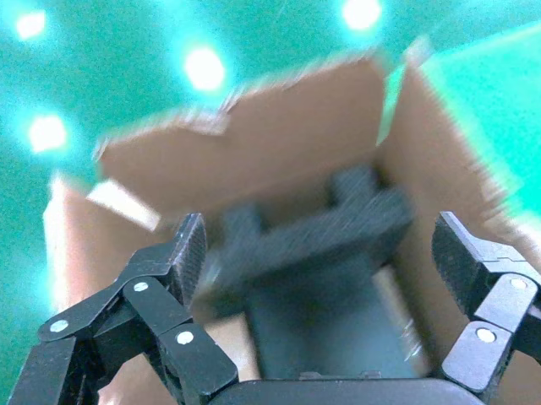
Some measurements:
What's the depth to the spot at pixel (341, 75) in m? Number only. 0.288
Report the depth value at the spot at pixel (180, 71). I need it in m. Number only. 0.523
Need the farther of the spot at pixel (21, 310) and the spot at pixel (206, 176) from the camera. spot at pixel (21, 310)
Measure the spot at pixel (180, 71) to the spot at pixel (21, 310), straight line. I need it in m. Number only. 0.361
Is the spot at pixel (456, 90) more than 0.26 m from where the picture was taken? yes
